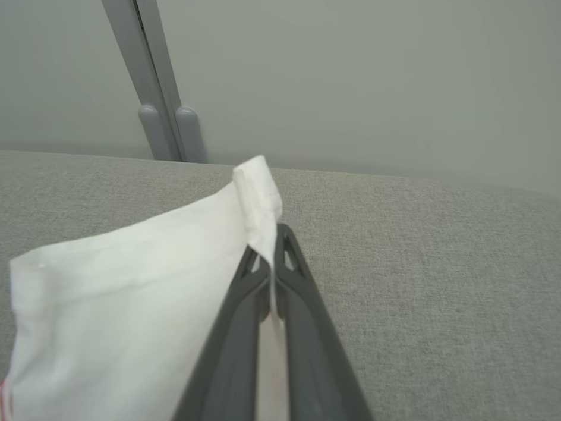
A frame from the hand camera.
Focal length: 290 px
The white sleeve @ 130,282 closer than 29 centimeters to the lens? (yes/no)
yes
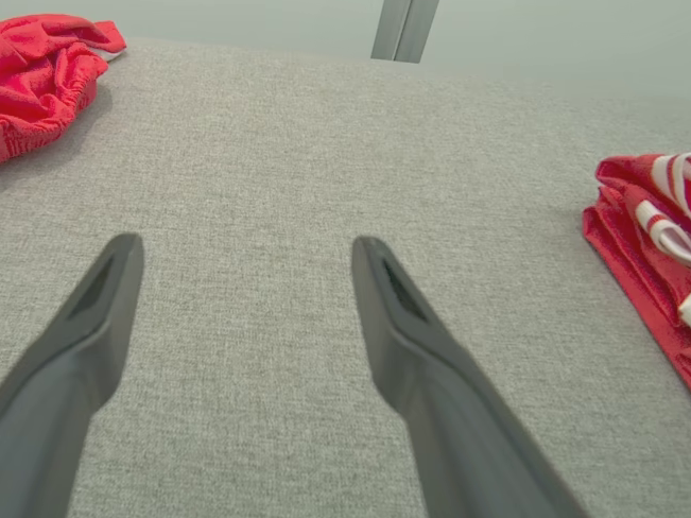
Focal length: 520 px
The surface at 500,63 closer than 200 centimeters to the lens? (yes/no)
yes
